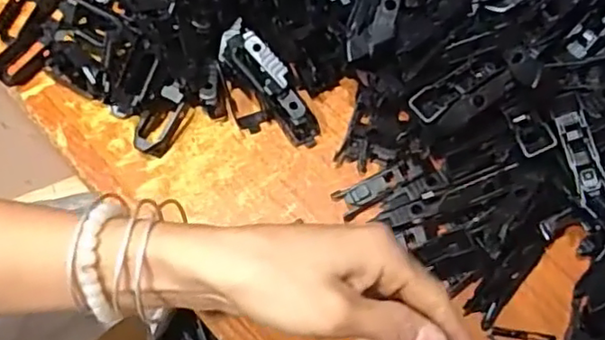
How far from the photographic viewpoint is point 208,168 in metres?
0.421

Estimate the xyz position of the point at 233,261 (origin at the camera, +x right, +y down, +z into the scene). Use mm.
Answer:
(-29, 39, 262)

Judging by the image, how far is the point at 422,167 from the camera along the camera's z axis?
404 mm

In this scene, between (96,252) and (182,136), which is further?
(182,136)

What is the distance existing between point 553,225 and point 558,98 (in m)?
0.078

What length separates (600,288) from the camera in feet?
1.166

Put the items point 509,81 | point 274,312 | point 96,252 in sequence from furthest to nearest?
1. point 509,81
2. point 96,252
3. point 274,312

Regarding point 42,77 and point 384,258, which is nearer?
point 384,258

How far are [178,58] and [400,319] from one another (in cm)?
24.6

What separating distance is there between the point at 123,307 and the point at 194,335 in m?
0.364

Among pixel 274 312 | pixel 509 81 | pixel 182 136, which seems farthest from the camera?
pixel 182 136

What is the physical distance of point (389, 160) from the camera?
1.337 ft

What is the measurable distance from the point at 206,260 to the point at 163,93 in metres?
0.188

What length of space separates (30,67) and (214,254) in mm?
262

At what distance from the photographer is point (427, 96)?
1.228 ft

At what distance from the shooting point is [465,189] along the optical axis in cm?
38.0

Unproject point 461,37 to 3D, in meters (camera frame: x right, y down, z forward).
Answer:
(0.095, -0.079, 0.371)

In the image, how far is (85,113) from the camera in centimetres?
43.9

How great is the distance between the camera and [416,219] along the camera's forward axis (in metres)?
0.389

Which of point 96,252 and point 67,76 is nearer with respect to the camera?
point 96,252

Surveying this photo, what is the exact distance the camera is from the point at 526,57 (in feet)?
1.212

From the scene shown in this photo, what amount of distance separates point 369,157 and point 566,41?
147mm

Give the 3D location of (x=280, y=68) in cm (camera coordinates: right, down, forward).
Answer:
(-1.4, -6.6, 41.0)
